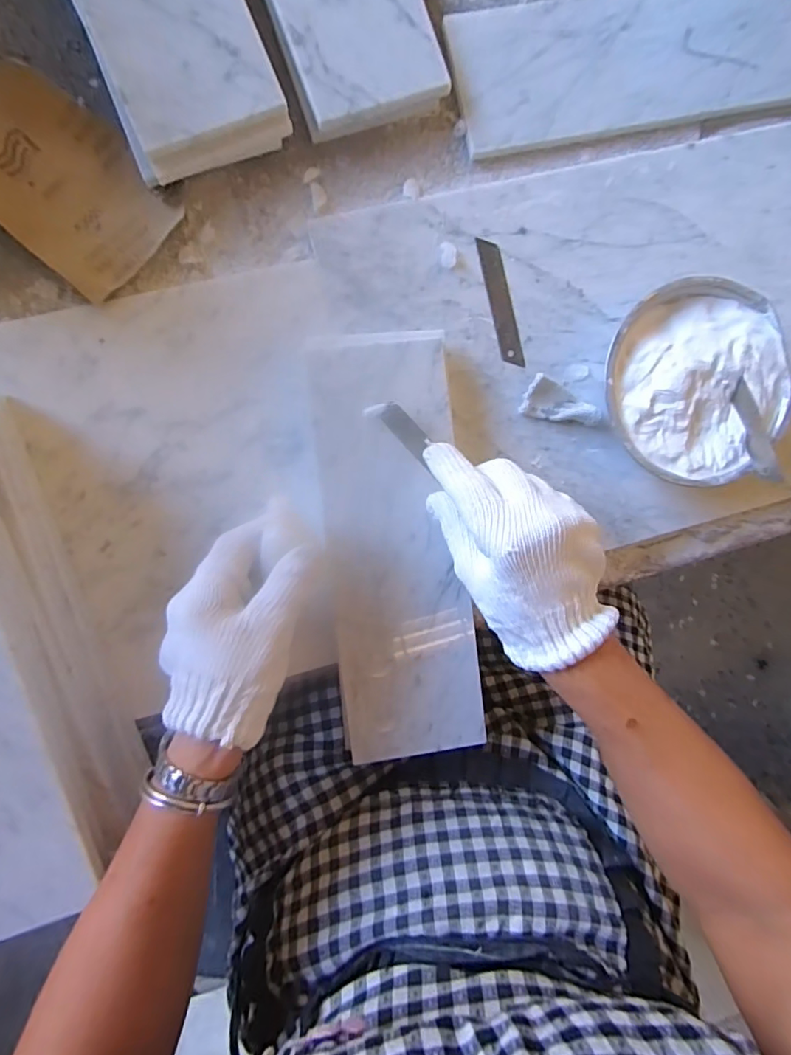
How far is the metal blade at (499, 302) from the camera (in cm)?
40.5
